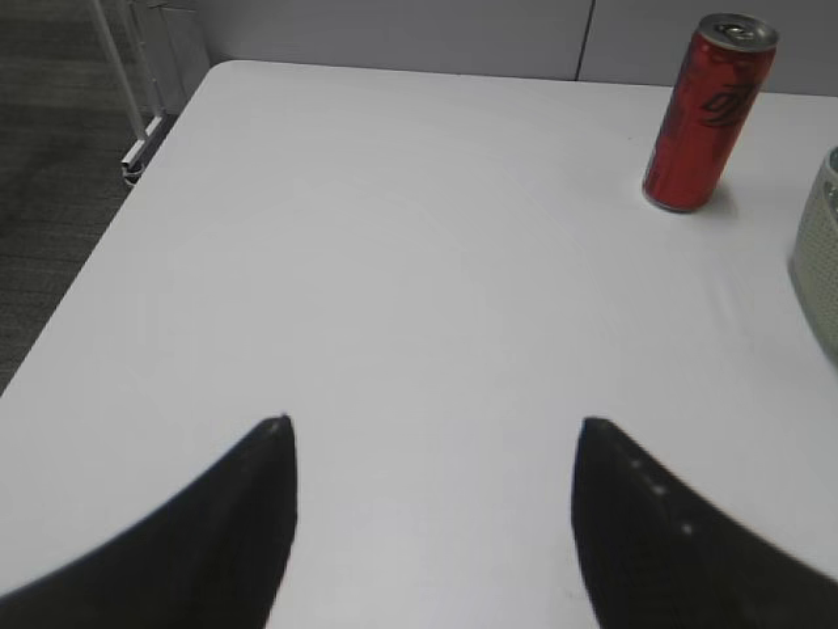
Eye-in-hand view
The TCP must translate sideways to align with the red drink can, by 0.20 m to the right.
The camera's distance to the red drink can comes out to 0.44 m.
